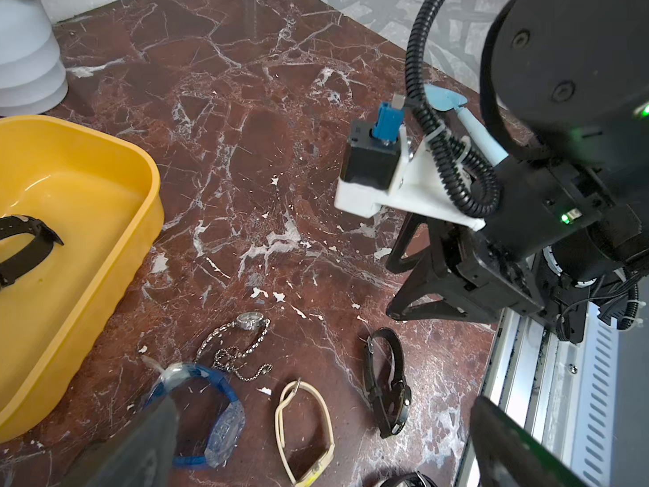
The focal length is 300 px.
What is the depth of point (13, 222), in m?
0.272
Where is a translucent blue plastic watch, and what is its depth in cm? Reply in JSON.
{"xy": [224, 426], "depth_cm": 22.0}
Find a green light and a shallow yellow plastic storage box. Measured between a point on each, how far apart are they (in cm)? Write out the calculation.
Green light: at (648, 109), depth ≈ 8.7 cm
Shallow yellow plastic storage box: at (119, 275), depth ≈ 24.9 cm
Offset in the image plane ≈ 27.5 cm
Depth offset = 24.9 - 8.7 = 16.2 cm
Distance = sqrt(offset in the image plane^2 + depth offset^2) = sqrt(27.5^2 + 16.2^2) = 31.9 cm
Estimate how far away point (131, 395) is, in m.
0.247
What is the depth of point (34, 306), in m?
0.258
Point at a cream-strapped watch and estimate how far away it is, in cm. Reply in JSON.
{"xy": [308, 433], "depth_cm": 26.0}
